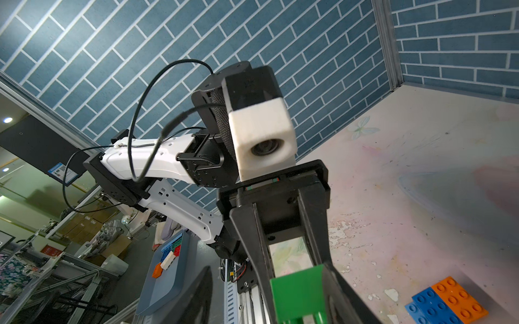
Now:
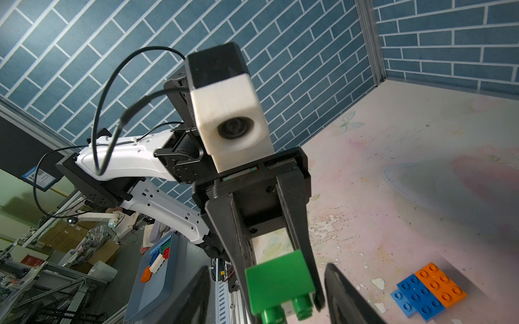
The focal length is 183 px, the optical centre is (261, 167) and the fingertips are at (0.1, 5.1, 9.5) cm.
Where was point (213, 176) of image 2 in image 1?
[236, 185]
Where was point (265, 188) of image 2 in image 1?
[286, 200]
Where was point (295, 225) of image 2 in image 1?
[317, 238]
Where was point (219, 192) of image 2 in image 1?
[243, 201]
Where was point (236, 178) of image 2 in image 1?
[259, 188]
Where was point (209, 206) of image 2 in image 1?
[234, 214]
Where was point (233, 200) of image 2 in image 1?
[257, 210]
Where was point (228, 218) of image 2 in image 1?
[251, 227]
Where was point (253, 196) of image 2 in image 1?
[273, 205]
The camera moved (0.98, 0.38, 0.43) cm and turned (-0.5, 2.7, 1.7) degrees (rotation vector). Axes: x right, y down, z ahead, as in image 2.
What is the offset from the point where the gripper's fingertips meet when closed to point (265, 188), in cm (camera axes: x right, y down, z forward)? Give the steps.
Same point in image 1: (286, 200)
Lens distortion: small
Corrected for the turn = (286, 200) rotated by (0.5, -2.7, -1.7) degrees = (278, 198)
Shift in x = 278 - 265 = 13 px
Pixels from centre = 278 - 261 = 17 px
Depth = (focal length * move right - pixels from centre * move ahead) / shift = (183 * 0.98 - 17 * 0.43) / 13 = (179.34 - 7.31) / 13 = 172.03 / 13 = 13.2 cm
Right of the camera = (x - centre x) * depth / focal length = (265 - 261) * 13.2 / 183 = 0.3 cm
Down from the camera = (y - centre y) * depth / focal length = (188 - 167) * 13.2 / 183 = 1.5 cm
Offset = (right, down, depth) - fingertips = (0.3, 1.5, 13.2) - (0.1, 5.1, 9.5) = (0.2, -3.6, 3.7) cm
Between the fingers? no
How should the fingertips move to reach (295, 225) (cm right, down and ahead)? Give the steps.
Same point in image 1: (317, 238)
Lens distortion: small
Corrected for the turn = (317, 238) rotated by (0.5, -2.7, -1.7) degrees = (310, 234)
Shift in x = 310 - 295 = 15 px
Pixels from centre = 310 - 261 = 49 px
Depth = (focal length * move right - pixels from centre * move ahead) / shift = (183 * 0.98 - 49 * 0.43) / 15 = (179.34 - 21.07) / 15 = 158.27 / 15 = 10.6 cm
Right of the camera ~ 2.0 cm
Down from the camera ~ 3.1 cm
Offset = (right, down, depth) - fingertips = (2.0, 3.1, 10.6) - (0.1, 5.1, 9.5) = (1.9, -2.0, 1.1) cm
Between the fingers? no
